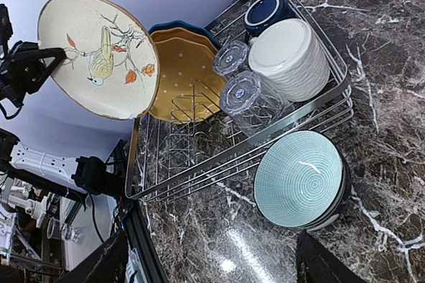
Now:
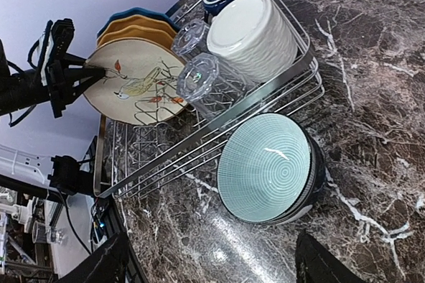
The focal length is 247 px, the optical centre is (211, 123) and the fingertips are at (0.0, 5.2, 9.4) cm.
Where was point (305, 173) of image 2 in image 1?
[335, 186]
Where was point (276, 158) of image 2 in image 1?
[308, 171]
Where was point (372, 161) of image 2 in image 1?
[392, 179]
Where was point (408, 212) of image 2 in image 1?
[422, 225]
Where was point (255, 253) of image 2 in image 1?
[281, 258]
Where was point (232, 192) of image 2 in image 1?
[267, 200]
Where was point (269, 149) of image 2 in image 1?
[303, 162]
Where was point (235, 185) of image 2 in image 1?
[269, 194]
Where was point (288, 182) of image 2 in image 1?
[317, 193]
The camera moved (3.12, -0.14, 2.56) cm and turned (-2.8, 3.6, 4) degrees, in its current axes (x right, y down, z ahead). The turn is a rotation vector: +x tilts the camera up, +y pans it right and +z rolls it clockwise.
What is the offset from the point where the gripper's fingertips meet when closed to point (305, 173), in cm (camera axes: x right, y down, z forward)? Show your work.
In image 1: (335, 186)
Lens distortion: too large to triangulate
Estimated depth: about 19.7 cm
Right of the camera: about 8.1 cm
Down from the camera: about 4.3 cm
Offset = (right, down, depth) - fingertips = (8.1, 4.3, 19.7) - (0.0, 5.2, 9.4) = (8.1, -0.9, 10.3) cm
Between the fingers? no
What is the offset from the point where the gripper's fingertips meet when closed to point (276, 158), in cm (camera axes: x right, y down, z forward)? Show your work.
In image 1: (308, 171)
Lens distortion: too large to triangulate
Estimated depth: about 27.0 cm
Right of the camera: about 7.4 cm
Down from the camera: about 3.9 cm
Offset = (right, down, depth) - fingertips = (7.4, 3.9, 27.0) - (0.0, 5.2, 9.4) = (7.4, -1.3, 17.6) cm
Between the fingers? no
